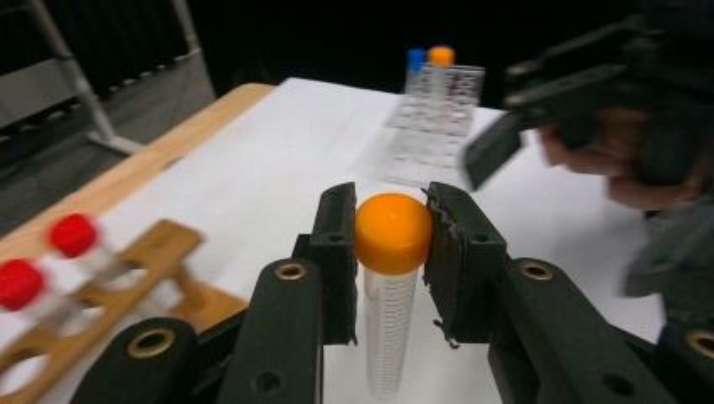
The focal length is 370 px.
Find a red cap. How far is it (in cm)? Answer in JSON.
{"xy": [21, 276], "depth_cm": 15.2}
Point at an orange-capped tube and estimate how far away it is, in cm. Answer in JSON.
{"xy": [393, 221], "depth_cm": 9.2}
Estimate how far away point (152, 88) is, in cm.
210.0
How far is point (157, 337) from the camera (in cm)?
5.9
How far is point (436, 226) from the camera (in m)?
0.09
